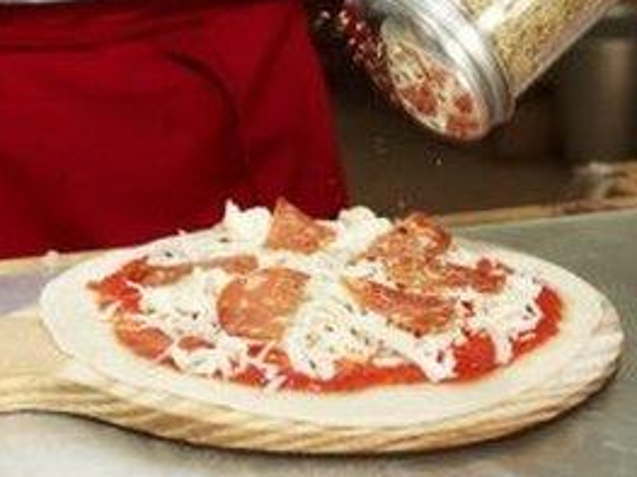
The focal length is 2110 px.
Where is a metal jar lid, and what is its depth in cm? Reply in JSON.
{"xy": [425, 52], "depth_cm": 84.0}
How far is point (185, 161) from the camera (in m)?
1.150
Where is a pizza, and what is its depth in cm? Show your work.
Position in the image: (323, 318)
Endpoints: (42, 308), (594, 328)
Size in the image = √((594 − 42)² + (328 − 308)²) = 552 px
True size ≈ 23.7 cm
Depth = focal length × true size ÷ size in the image = 2110 × 23.7 ÷ 552 = 90.6 cm
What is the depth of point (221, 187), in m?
1.175
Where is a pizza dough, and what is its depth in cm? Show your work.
Position in the image: (299, 405)
Endpoints: (56, 342), (584, 347)
Size in the image = √((584 − 56)² + (347 − 342)²) = 528 px
True size ≈ 21.5 cm
Depth = focal length × true size ÷ size in the image = 2110 × 21.5 ÷ 528 = 85.9 cm
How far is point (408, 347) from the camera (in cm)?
88.5
